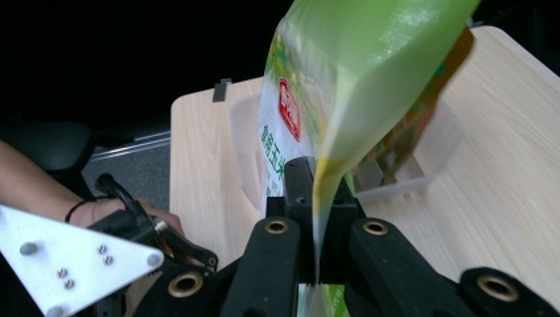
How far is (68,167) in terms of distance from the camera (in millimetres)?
379

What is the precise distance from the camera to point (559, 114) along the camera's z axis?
406mm

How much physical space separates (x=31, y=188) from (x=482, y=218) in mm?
499

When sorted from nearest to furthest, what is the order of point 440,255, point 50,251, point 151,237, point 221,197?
point 50,251, point 151,237, point 440,255, point 221,197

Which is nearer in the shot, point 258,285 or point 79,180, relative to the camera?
point 258,285

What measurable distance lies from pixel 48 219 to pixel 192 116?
0.33 metres

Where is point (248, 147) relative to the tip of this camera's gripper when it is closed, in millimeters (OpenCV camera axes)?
(-51, -22, 281)

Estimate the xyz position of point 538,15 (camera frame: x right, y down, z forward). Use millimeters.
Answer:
(1004, -557, 1113)

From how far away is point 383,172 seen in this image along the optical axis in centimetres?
31.7

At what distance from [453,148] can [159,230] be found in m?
0.30

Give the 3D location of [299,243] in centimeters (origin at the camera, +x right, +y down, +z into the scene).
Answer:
(0.4, 1.9, 6.5)

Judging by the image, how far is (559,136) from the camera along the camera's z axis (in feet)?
1.26

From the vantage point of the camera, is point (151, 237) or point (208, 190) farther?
point (208, 190)

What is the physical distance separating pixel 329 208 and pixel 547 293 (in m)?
0.35

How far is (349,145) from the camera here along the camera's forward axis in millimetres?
69

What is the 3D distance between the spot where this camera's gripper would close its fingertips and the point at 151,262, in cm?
11.3

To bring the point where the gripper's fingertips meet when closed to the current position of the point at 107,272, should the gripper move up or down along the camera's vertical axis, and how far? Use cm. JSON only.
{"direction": "down", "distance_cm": 5.9}

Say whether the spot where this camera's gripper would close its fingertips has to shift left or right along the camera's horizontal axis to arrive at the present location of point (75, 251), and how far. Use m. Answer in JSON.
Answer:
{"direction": "left", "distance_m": 0.127}

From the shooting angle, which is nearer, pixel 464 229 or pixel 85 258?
pixel 85 258

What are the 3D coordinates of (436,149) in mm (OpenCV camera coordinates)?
(186, -10, 339)

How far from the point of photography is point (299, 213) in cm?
7.7

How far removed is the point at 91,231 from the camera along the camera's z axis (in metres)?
0.17

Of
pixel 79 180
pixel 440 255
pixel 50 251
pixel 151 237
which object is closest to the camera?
pixel 50 251

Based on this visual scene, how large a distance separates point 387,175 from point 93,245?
10.91 inches

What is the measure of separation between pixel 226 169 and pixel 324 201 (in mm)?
347

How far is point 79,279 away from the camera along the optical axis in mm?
163

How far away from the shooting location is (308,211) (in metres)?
0.08
